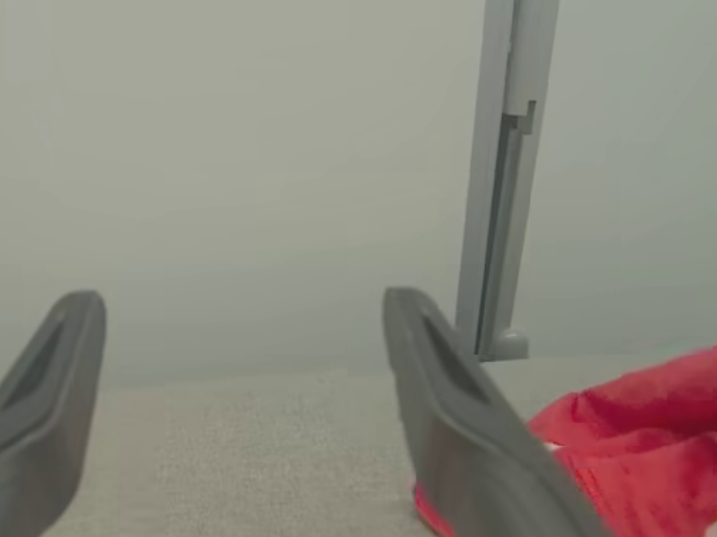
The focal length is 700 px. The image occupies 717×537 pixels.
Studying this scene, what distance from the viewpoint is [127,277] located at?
0.653 m

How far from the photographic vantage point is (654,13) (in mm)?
713

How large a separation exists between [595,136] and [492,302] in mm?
202

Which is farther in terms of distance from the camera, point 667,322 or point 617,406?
point 667,322

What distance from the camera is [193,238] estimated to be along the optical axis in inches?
25.97

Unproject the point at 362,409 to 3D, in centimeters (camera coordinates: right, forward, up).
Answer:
(0.2, 42.6, -8.5)

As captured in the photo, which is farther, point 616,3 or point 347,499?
point 616,3

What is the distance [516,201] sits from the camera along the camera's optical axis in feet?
2.473

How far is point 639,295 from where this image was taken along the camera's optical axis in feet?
2.738

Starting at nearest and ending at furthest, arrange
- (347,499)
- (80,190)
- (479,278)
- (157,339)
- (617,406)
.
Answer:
1. (347,499)
2. (617,406)
3. (80,190)
4. (157,339)
5. (479,278)

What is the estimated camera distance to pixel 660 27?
0.719 m

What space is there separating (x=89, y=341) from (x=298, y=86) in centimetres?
58.1

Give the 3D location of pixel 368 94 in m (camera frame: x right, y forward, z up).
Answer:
(0.008, 0.664, 0.164)

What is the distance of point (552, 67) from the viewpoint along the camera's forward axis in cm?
70.9

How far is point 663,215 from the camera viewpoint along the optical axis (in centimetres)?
80.1

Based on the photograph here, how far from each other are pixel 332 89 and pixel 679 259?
0.445 metres

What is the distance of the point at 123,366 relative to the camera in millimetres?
676

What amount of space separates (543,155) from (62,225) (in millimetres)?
482

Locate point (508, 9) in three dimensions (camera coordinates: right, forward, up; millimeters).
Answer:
(138, 676, 244)

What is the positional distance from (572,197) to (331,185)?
0.261m

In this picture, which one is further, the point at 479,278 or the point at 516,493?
the point at 479,278

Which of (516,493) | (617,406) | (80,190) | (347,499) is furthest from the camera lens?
(80,190)

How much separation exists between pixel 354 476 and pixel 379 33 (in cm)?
43.3
